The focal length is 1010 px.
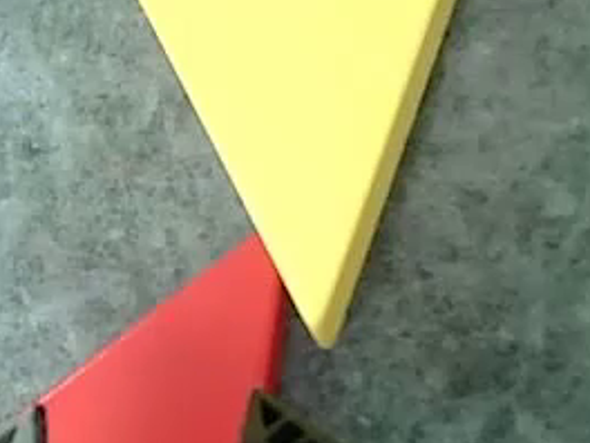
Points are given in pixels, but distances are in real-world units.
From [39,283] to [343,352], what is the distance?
5.1cm

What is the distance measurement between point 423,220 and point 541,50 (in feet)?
0.10

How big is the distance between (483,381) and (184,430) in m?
0.04

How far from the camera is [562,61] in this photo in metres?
0.16

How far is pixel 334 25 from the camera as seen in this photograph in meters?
0.15

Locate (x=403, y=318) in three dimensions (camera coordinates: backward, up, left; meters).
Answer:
(-0.150, -0.014, -0.016)

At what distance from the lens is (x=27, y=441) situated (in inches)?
4.40

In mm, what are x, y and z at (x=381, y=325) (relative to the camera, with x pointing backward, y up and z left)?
(-151, -15, -13)

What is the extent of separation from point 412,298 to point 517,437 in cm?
2.4

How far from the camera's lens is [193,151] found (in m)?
0.16

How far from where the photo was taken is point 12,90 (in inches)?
6.73

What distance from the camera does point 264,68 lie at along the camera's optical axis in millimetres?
150

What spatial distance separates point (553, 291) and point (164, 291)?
5.7 centimetres

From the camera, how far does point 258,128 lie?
0.15 meters

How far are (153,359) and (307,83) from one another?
4.5 cm

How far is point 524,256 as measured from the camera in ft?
0.49

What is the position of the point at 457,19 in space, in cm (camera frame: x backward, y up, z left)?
(-16.1, 3.0, -2.4)

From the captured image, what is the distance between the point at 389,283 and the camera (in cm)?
15.2
